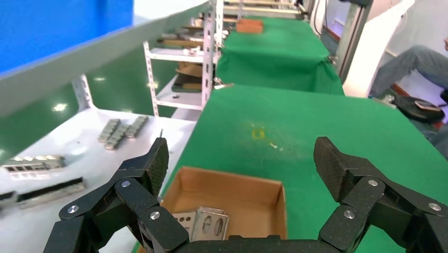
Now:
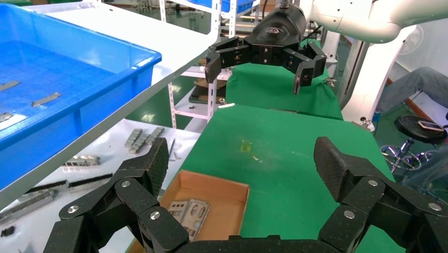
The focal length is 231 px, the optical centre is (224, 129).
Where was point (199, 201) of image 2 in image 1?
[212, 210]
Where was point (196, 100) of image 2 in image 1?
[180, 89]
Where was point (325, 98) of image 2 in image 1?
[326, 79]
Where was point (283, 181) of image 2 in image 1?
[317, 172]
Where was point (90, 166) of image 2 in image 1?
[51, 169]
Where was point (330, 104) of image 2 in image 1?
[332, 84]
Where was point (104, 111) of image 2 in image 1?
[34, 49]
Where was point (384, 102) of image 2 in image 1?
[377, 84]
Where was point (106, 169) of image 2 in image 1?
[74, 172]
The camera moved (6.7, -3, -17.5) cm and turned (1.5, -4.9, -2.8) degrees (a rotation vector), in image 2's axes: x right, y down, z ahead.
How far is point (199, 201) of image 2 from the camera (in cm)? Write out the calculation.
Match in image 1: (212, 210)
Lens distortion: small
With the camera's turn undone = (212, 210) rotated by (-1.5, 4.9, 2.8) degrees = (228, 217)
Shift in x = 228 - 199 = 29 px
Pixels from centre = 228 - 224 = 4 px
Depth = (focal length × move right - pixels from centre × move ahead) / shift = (231 × 6.7 - 4 × (-17.5)) / 29 = (1547.7 - (-70)) / 29 = 1617.7 / 29 = 55.8 cm
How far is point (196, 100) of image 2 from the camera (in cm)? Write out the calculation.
Match in image 1: (180, 89)
Lens distortion: small
With the camera's turn undone = (180, 89) rotated by (-1.5, 4.9, 2.8) degrees = (202, 94)
Shift in x = 202 - 196 = 6 px, too small to triangulate
Depth by eye ≈ 197.1 cm
